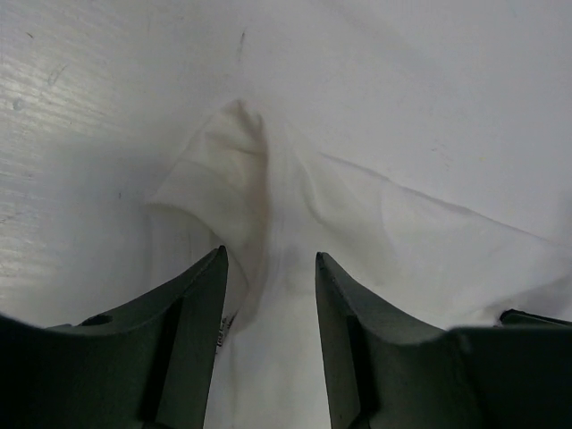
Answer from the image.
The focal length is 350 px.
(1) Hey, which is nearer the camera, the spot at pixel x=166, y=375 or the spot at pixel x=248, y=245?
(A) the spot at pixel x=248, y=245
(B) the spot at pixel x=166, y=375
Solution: B
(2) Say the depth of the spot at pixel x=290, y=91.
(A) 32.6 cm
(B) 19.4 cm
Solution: B
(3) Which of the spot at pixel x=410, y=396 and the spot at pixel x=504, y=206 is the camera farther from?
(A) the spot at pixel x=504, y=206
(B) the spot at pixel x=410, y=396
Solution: A
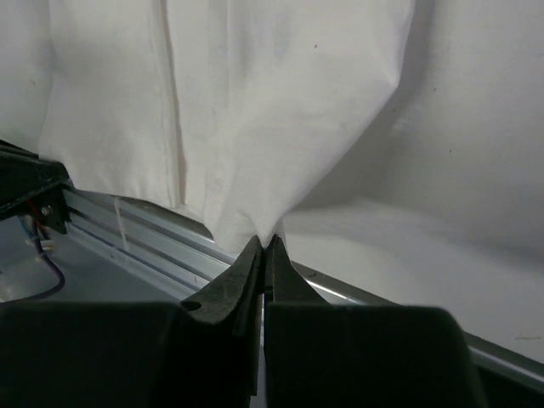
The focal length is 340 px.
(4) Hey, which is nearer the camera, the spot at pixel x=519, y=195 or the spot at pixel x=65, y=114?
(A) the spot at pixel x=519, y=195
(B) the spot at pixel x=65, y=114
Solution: A
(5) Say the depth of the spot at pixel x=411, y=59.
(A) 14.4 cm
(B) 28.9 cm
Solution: A
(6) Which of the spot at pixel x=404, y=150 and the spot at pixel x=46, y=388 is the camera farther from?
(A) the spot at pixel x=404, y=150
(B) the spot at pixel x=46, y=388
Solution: A
